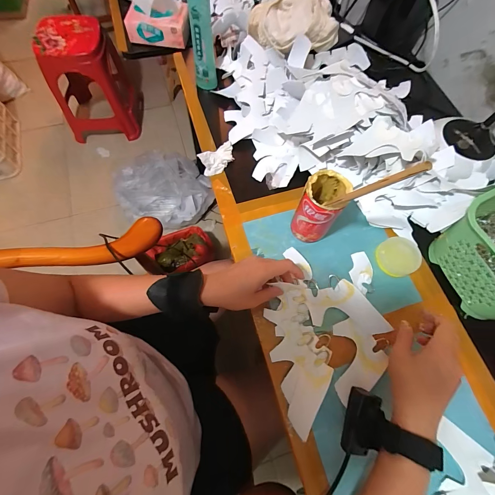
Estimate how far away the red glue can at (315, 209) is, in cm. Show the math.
Opposite edges: (334, 171), (306, 242)
Real size ≈ 12.5 cm
Apparent size = √((334 − 306)² + (242 − 171)²) = 76 px
Focal length ≈ 270 px
Distance = focal length × real size ÷ apparent size = 270 × 12.5 ÷ 76 = 44.4 cm
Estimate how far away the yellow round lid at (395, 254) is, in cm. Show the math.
Opposite edges: (375, 257), (422, 257)
Real size ≈ 8.3 cm
Apparent size = 422 − 375 = 47 px
Distance = focal length × real size ÷ apparent size = 270 × 8.3 ÷ 47 = 47.7 cm
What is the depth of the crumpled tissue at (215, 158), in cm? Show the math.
Opposite edges: (201, 162), (233, 148)
Real size ≈ 6.9 cm
Apparent size = √((233 − 201)² + (162 − 148)²) = 35 px
Distance = focal length × real size ÷ apparent size = 270 × 6.9 ÷ 35 = 53.2 cm
